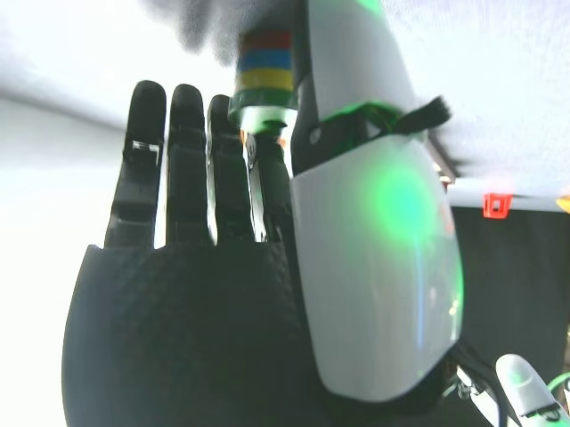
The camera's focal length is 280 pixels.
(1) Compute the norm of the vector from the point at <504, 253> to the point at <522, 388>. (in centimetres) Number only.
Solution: 63.4
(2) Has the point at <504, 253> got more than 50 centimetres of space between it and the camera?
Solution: Yes.
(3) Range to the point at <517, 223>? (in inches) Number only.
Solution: 29.3
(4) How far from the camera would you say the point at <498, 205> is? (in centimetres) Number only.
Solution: 46.9
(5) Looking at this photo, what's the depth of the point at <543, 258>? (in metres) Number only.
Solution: 0.734
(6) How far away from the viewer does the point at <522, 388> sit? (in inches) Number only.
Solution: 9.6
